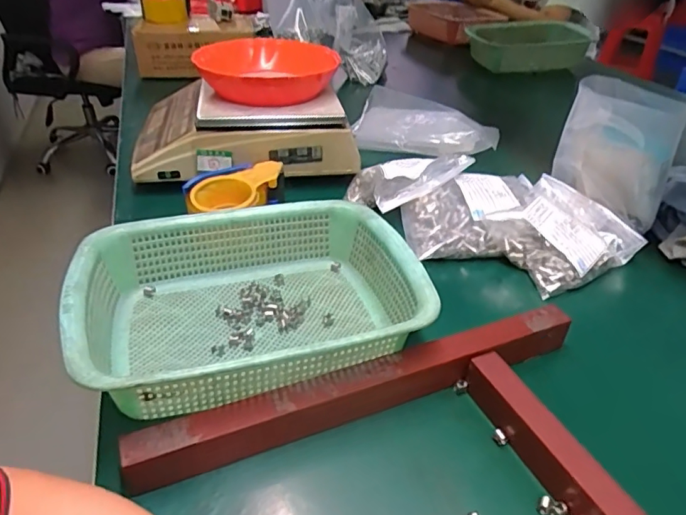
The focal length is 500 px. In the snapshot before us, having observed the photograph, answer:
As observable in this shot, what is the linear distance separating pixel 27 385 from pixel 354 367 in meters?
2.519

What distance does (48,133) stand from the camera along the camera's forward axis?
8.267 ft

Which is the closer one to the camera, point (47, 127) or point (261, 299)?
point (261, 299)

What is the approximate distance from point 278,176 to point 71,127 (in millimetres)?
2270

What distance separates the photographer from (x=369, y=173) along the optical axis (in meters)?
0.716

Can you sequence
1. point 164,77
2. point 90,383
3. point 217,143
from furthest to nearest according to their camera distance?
point 164,77, point 217,143, point 90,383

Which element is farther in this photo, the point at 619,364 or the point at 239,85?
the point at 239,85

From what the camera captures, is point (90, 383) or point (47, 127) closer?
point (90, 383)

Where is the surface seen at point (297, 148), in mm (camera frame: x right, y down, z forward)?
(-65, -155, 711)

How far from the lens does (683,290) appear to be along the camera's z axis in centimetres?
58.2

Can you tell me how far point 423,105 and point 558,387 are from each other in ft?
2.104

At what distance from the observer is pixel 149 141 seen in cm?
71.1

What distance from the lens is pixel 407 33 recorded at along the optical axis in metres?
1.620

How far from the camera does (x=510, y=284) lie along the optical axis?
601 millimetres

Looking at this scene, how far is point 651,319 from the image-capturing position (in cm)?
53.9

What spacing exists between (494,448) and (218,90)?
0.600 meters

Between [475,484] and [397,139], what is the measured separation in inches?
24.64

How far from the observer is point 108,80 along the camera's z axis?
2051mm

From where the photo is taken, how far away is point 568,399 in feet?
1.493

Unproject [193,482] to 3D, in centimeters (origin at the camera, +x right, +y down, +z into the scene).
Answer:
(-11.0, 16.5, 36.6)

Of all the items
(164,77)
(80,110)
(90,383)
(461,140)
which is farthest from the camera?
(80,110)

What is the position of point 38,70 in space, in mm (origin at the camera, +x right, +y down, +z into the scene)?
(-1268, -781, 2083)

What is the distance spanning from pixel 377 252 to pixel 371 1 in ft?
5.290
